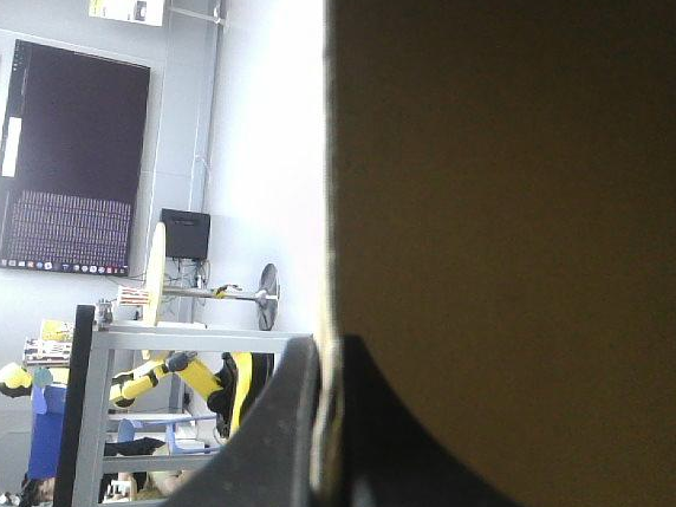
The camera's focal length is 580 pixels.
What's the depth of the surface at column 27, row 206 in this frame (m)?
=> About 5.765 m.
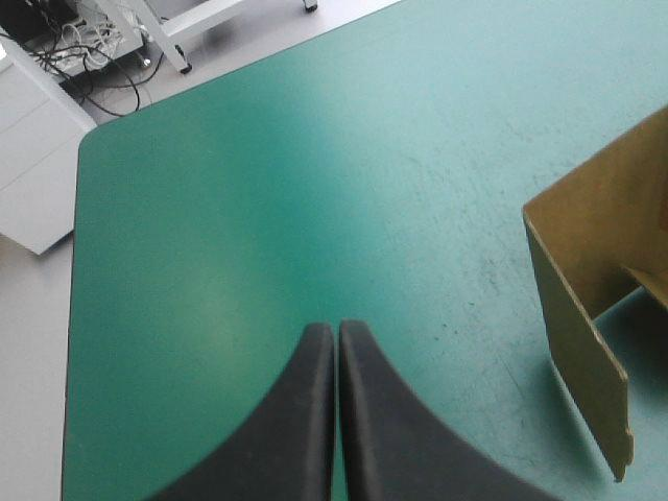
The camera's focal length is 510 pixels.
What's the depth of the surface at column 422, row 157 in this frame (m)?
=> About 0.531 m.
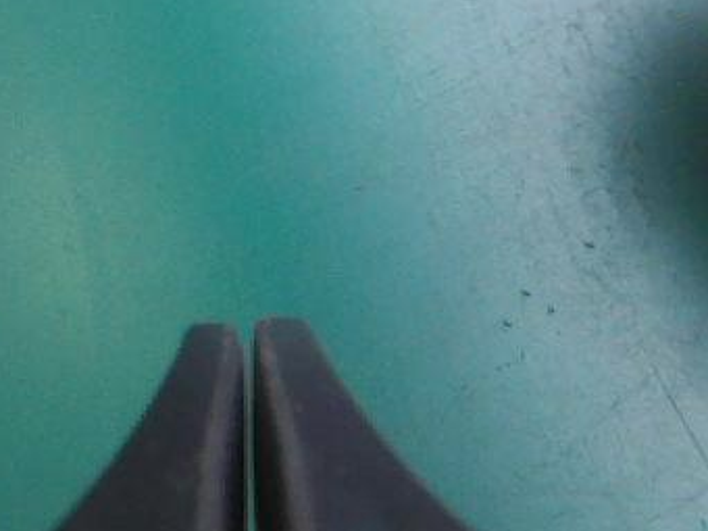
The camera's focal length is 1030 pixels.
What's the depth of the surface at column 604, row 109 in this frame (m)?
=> About 0.416 m.
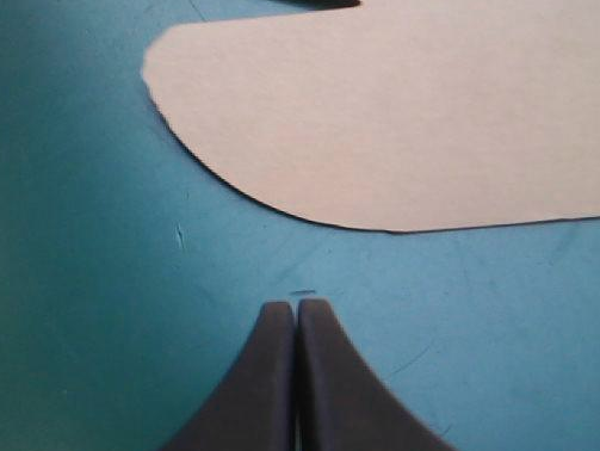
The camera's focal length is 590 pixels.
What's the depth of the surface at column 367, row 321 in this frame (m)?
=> About 0.216 m.
